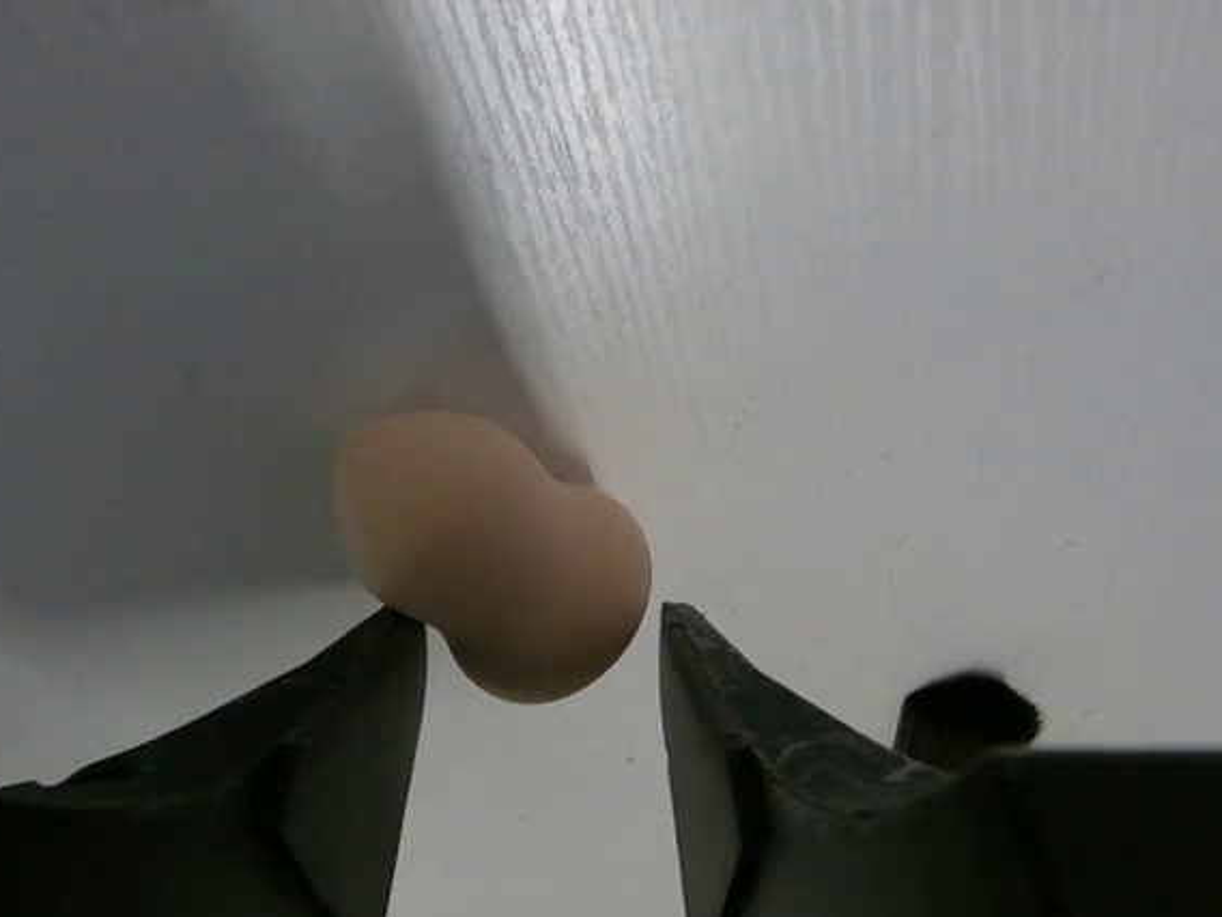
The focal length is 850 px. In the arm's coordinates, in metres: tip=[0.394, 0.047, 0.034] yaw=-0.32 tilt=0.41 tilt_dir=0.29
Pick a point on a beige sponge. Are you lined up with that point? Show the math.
Beige sponge: at (491, 556)
Spot straight below the gripper: (540, 619)
Gap right in the picture ≈ -0.009 m
Gap up in the picture ≈ 0.025 m
Picture right, in the arm's axes = (cos(yaw), sin(yaw)) = (cos(-0.32), sin(-0.32)) = (0.949, -0.315)
Picture up, in the arm's axes = (-sin(yaw), cos(yaw)) = (0.315, 0.949)
Move = gap right × picture right + gap up × picture up = -0.009 × (0.949, -0.315) + 0.025 × (0.315, 0.949) = (-0.001, 0.027) m
Goal = tip + move = (0.394, 0.047) + (-0.001, 0.027) = (0.393, 0.074) m
Length of the move = √((-0.001)² + 0.027²) = 0.027 m
Lined up (within 0.02 m)? 0.027 ≥ 0.02, so no
